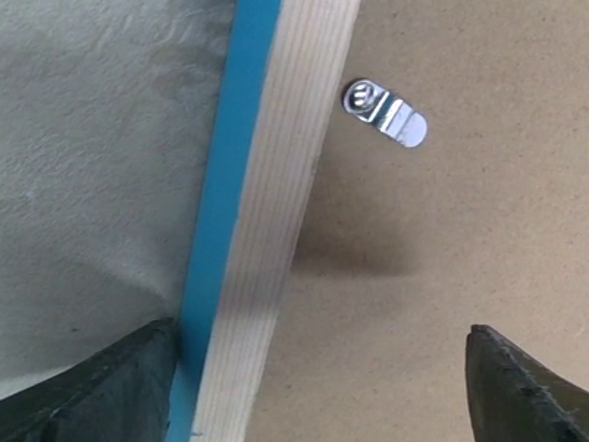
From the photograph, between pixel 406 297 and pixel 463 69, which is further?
pixel 406 297

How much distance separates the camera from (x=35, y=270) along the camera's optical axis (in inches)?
5.19

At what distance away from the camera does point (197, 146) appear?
13.1 centimetres

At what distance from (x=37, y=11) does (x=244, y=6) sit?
0.035 meters

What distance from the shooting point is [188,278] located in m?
0.144

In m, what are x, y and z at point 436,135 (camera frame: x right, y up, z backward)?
(0.034, 0.020, -0.149)

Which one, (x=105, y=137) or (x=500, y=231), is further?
(x=500, y=231)

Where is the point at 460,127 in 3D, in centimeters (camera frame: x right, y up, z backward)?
(4.0, 2.3, -15.1)

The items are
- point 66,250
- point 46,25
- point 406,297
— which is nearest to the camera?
point 46,25

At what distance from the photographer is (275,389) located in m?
0.170

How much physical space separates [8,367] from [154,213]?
47 mm

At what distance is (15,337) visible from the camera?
13.8 cm

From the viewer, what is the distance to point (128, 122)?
0.123m

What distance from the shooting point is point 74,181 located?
125 millimetres

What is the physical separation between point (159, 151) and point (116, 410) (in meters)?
0.050

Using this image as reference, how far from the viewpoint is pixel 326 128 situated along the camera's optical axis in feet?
0.424

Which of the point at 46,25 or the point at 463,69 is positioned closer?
the point at 46,25

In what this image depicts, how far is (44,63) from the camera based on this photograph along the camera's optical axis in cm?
11.3

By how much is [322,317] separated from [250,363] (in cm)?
2.4

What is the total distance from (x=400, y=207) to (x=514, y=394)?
66mm

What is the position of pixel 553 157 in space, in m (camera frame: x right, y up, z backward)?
(0.071, 0.017, -0.168)

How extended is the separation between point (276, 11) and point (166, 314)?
0.074 metres

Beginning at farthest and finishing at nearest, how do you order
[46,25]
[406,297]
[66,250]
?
[406,297] > [66,250] > [46,25]
